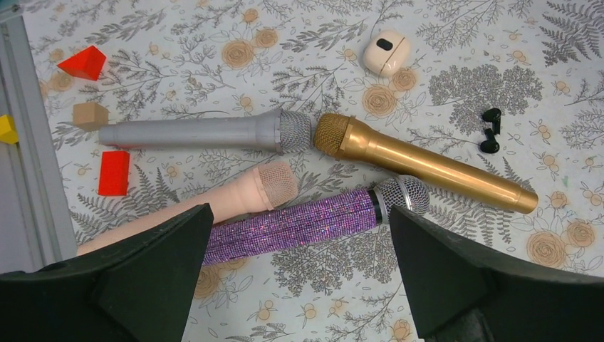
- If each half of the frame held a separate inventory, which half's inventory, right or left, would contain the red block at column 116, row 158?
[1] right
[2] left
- 2
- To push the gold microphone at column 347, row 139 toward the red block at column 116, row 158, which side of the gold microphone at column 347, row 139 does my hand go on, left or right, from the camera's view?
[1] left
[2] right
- 2
